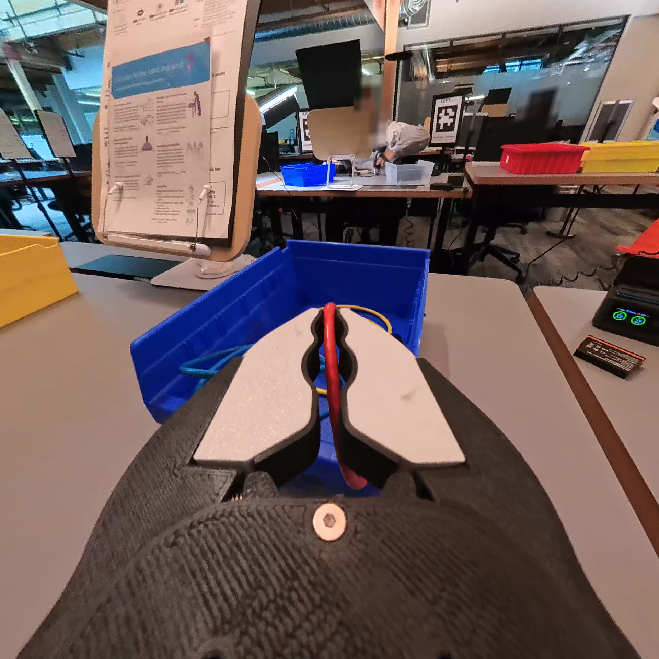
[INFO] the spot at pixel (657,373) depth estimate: 0.3 meters
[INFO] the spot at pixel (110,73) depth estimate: 0.5 meters
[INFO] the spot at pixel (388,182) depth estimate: 1.7 meters
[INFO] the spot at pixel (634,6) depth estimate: 4.3 meters
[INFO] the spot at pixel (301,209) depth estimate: 1.7 meters
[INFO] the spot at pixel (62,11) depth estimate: 4.5 meters
